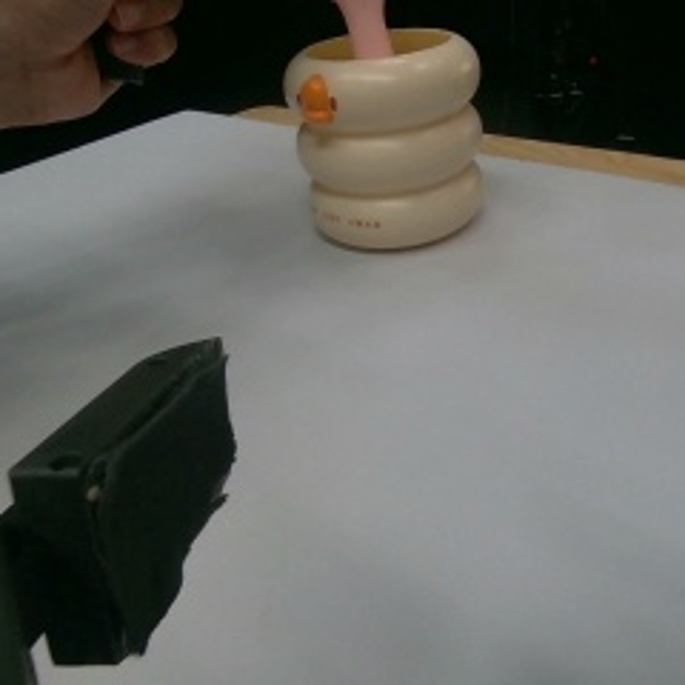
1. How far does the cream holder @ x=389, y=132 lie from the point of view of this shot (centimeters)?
30
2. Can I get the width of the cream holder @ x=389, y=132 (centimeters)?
10
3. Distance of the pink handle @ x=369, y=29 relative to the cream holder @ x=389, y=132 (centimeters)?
5
